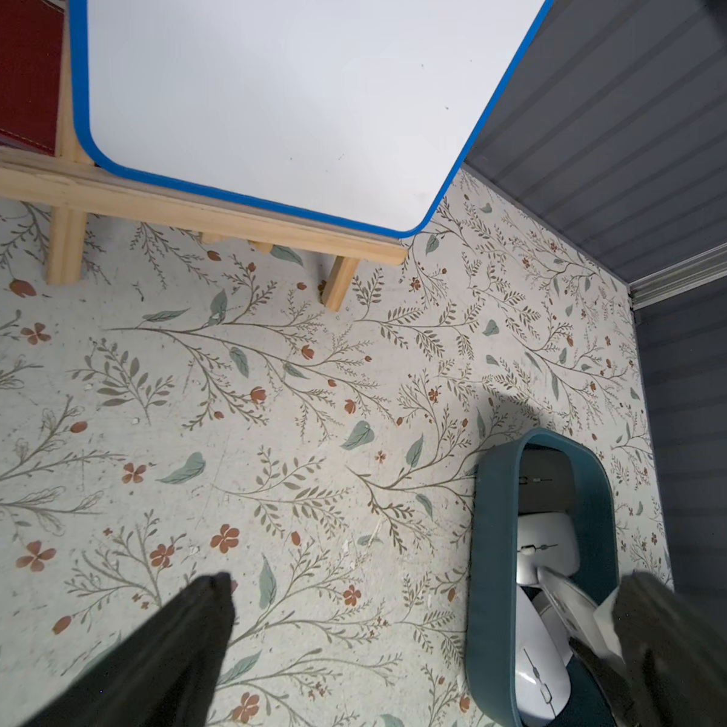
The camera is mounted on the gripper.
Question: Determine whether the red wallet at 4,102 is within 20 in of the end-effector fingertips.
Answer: Yes.

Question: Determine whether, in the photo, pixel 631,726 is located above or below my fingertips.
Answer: Below.

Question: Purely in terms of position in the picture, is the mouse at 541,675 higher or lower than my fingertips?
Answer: Lower.

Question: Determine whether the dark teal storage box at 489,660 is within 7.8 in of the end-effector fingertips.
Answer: No.

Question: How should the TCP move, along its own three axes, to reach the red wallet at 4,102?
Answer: 9.5 in to the left, 4.3 in up, 8.4 in forward.

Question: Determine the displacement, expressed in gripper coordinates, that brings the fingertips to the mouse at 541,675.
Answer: 4.1 in to the right, 11.4 in down, 5.3 in forward.

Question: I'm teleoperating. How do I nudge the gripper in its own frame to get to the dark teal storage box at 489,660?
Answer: 2.2 in to the right, 10.0 in down, 5.0 in forward.

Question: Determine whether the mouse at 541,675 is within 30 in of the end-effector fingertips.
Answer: Yes.

